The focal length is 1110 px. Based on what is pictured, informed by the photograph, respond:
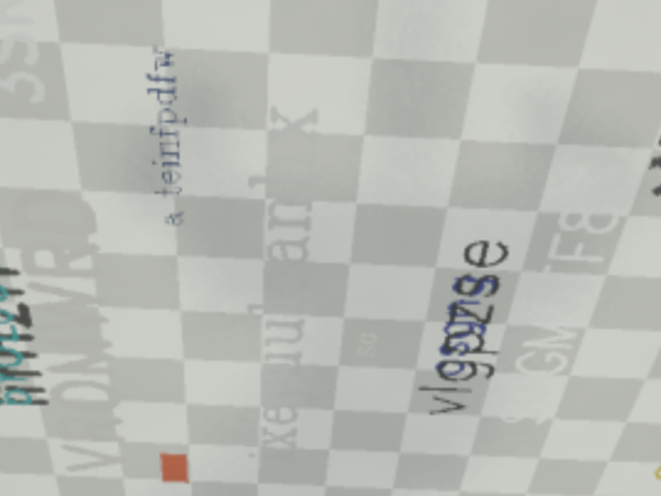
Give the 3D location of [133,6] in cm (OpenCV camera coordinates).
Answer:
(-5.5, -6.7, 30.7)

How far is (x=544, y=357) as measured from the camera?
1.395 feet

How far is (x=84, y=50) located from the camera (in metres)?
0.318

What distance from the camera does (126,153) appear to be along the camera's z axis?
34.8 cm

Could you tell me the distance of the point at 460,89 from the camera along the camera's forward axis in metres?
0.329

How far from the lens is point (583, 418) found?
456mm

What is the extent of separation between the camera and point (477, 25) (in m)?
0.311

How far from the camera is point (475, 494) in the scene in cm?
50.1

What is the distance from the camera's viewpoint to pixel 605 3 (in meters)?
0.306

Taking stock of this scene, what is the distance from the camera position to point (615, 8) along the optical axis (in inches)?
12.08
